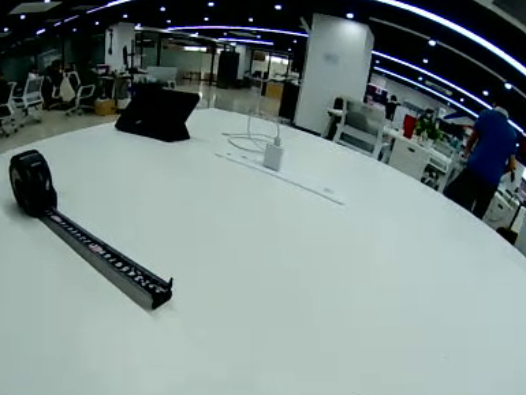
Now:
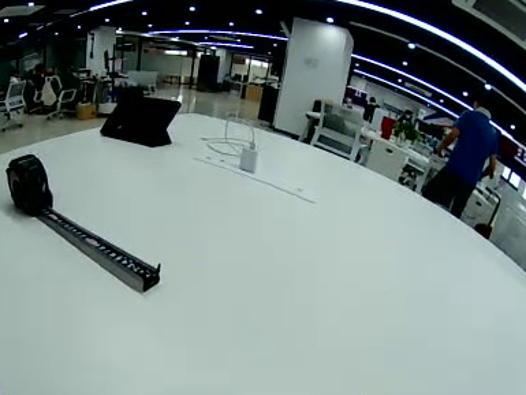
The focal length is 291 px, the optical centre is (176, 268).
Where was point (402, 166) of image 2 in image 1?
[424, 165]
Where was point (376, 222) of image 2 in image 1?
[406, 227]
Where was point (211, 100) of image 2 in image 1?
[230, 97]
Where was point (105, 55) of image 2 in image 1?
[124, 51]
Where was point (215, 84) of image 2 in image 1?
[235, 80]
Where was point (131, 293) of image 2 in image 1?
[139, 311]
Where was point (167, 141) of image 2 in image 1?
[185, 136]
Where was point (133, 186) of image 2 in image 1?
[146, 184]
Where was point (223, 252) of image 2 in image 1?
[244, 261]
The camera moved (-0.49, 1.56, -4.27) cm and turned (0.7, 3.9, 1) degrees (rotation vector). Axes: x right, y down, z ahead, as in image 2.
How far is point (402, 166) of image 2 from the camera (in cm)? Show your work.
Same point in image 1: (424, 165)
Lens distortion: too large to triangulate
Depth by eye ≈ 230.7 cm
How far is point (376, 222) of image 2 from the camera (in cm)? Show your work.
Same point in image 1: (406, 227)
Lens distortion: too large to triangulate
Depth by eye ≈ 51.7 cm
